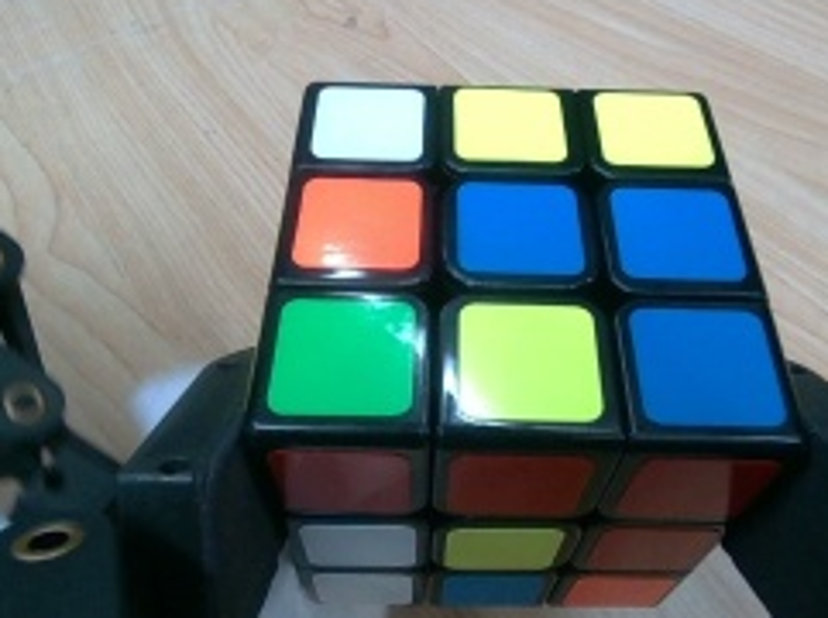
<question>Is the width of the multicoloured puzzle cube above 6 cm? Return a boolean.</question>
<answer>False</answer>
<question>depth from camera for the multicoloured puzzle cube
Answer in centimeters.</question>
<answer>About 6.5 cm.</answer>
